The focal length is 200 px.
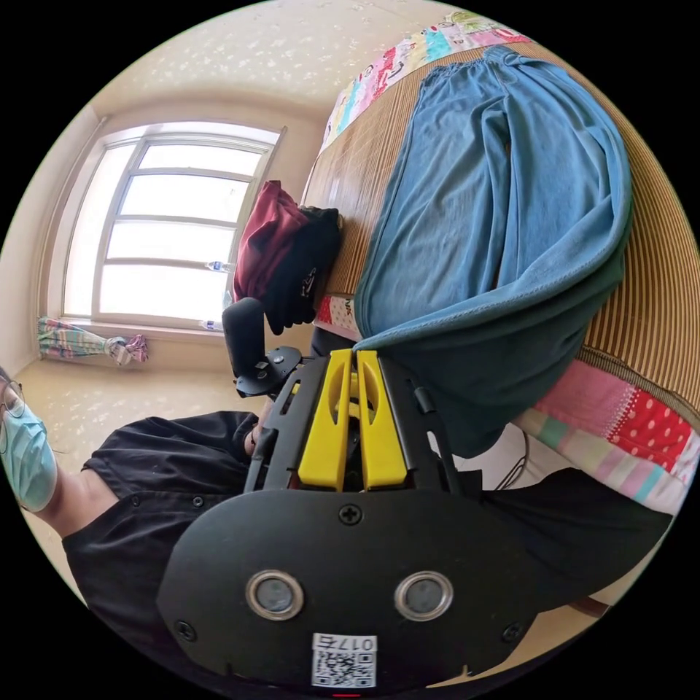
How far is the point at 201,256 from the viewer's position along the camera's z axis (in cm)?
127.6

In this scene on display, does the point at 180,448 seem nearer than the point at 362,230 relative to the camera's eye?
Yes

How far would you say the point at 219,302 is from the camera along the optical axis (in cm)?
145.7

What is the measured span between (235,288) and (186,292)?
1365 mm

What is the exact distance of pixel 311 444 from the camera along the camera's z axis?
0.068 metres

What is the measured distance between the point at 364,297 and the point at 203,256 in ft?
5.462

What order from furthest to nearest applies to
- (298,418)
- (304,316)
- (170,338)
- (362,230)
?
(170,338) → (304,316) → (362,230) → (298,418)

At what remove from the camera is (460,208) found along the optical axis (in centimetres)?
20.9

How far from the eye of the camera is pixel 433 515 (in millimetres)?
42

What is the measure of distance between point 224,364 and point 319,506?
1.795 meters

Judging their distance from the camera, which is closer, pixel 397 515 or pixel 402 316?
pixel 397 515

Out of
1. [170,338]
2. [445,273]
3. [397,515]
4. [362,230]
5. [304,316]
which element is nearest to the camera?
[397,515]

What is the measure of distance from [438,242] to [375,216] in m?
0.214

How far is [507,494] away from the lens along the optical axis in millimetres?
203

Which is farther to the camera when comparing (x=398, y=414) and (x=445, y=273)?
(x=445, y=273)

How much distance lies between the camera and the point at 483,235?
18.5 centimetres

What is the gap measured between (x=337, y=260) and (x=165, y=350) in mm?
1584

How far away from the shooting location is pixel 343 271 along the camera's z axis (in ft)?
1.559

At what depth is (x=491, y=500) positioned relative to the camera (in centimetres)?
20.7

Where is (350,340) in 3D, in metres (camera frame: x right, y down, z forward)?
(0.001, -0.045, 0.521)

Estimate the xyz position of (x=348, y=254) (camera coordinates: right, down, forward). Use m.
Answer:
(-0.005, -0.252, 0.467)

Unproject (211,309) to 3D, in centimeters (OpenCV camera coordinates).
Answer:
(-114.2, -39.6, 144.1)

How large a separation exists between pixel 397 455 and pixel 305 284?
0.538 m
